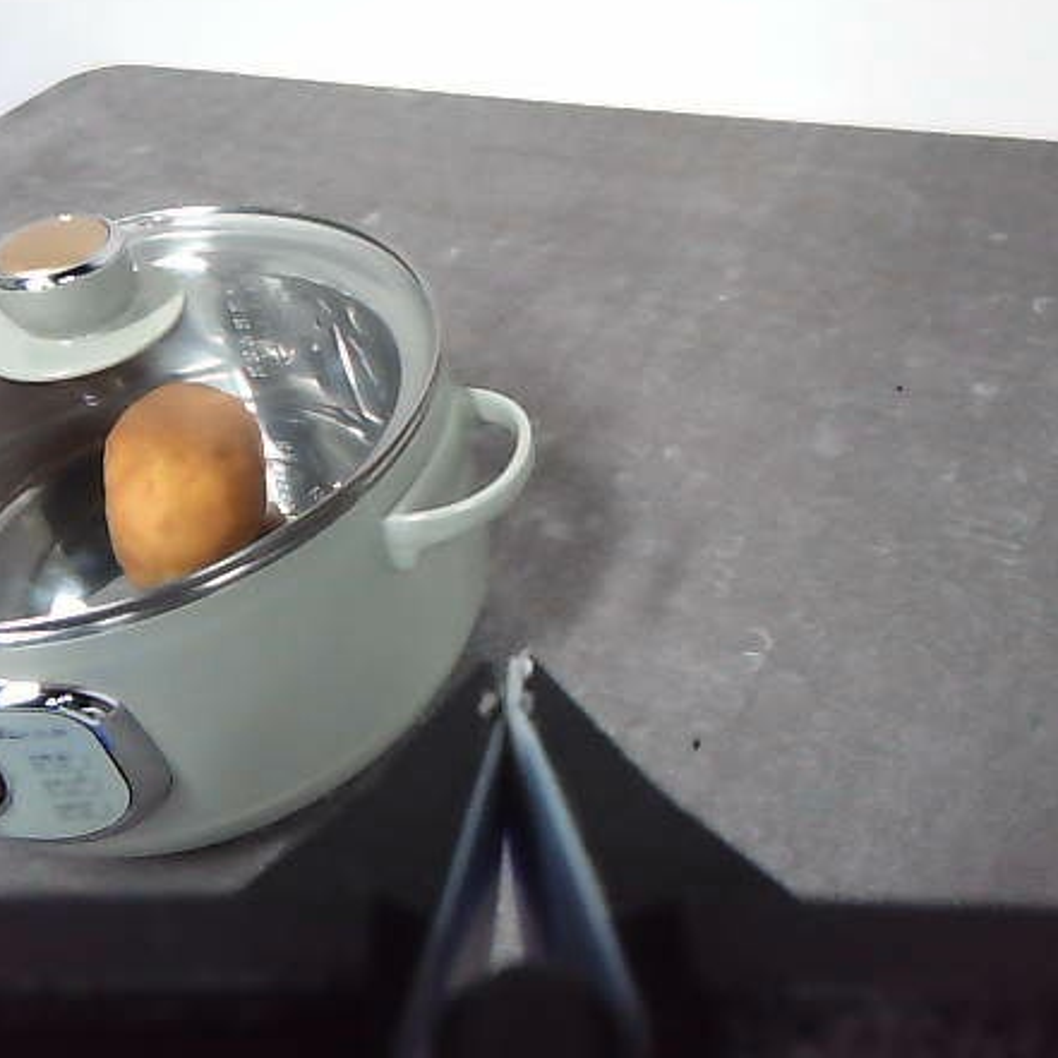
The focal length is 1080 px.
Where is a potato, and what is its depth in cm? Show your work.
Position in the image: (183, 447)
Edges: (106, 489), (262, 476)
Span in the image = √((262 - 106)² + (489 - 476)²) = 157 px
Real span ≈ 5.6 cm
Distance = focal length × real span / span in the image = 1080 × 5.6 / 157 = 38.5 cm
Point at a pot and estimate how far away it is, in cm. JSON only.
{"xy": [39, 699], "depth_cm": 31.4}
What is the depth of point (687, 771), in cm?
40.2
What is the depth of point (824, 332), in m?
0.590
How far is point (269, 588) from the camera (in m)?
0.323
